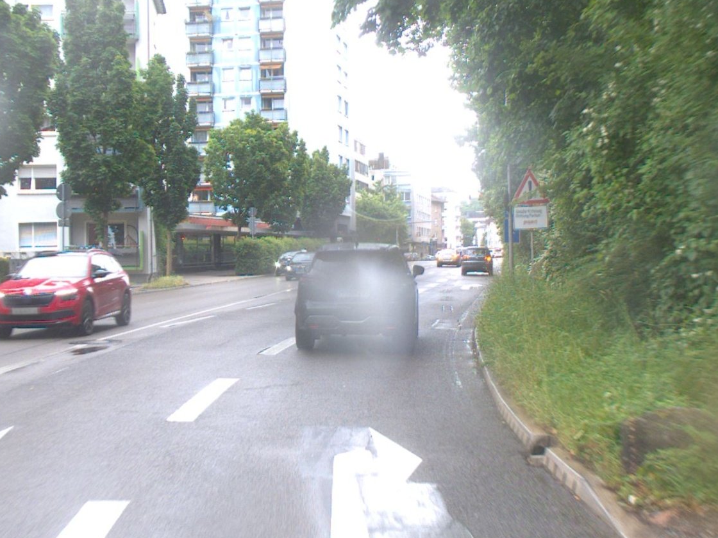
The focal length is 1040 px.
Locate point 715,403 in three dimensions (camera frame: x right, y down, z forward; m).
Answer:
(2.48, 0.89, 7.38)

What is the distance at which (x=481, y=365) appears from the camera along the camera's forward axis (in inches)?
521

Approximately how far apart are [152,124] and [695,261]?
3393 centimetres

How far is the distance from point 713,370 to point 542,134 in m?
8.94

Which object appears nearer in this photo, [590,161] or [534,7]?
[590,161]

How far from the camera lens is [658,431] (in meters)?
6.34

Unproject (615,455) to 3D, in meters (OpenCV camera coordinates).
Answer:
(1.63, 1.13, 6.73)

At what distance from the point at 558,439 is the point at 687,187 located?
6.80 feet

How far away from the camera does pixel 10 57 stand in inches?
1066

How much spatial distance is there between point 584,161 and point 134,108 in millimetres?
33732

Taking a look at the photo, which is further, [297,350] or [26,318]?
[26,318]

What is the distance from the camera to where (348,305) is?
48.3 ft

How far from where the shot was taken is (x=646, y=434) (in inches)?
253

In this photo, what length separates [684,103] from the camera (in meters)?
9.13

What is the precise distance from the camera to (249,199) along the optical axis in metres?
66.2

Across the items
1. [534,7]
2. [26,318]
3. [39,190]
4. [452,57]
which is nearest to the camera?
[534,7]

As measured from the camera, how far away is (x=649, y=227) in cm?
1021

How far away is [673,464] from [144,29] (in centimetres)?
4877

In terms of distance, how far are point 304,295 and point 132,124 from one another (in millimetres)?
29083

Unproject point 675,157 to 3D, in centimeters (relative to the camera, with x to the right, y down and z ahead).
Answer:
(286, -97, 950)

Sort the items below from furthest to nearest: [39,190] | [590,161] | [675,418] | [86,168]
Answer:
[39,190] > [86,168] > [590,161] > [675,418]

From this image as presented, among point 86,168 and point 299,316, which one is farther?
point 86,168

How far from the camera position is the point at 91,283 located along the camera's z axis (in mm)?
19211
